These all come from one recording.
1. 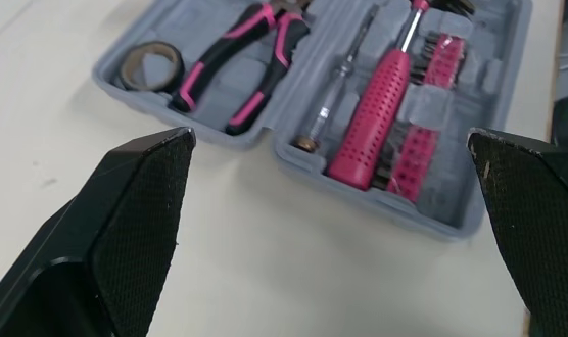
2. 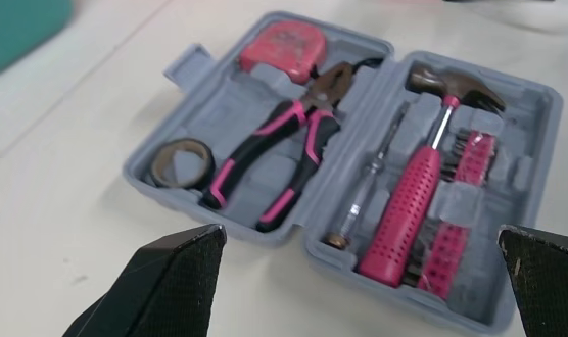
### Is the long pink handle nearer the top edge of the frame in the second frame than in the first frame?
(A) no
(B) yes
(A)

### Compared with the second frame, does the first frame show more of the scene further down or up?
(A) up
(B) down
(B)

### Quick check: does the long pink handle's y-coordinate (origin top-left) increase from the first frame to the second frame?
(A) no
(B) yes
(B)

